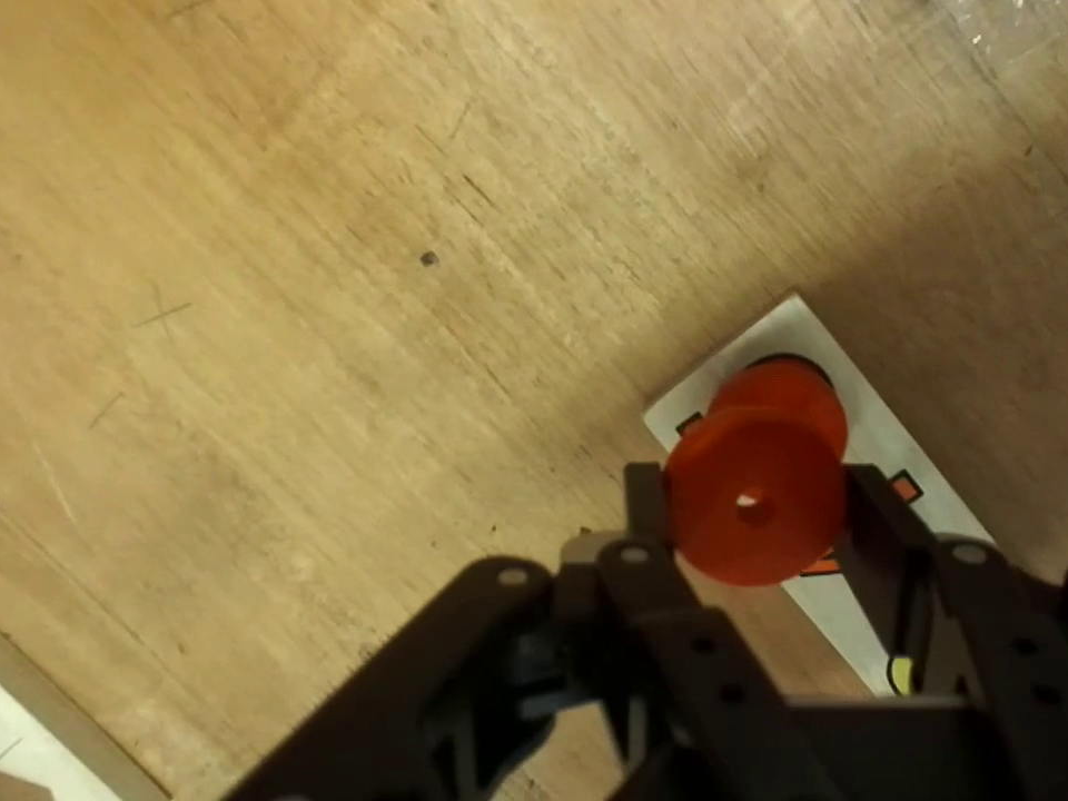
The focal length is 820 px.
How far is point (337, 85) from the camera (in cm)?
22.2
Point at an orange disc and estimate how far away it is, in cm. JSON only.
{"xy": [748, 452], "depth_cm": 15.6}
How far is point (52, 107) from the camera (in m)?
0.231
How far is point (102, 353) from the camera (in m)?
0.249
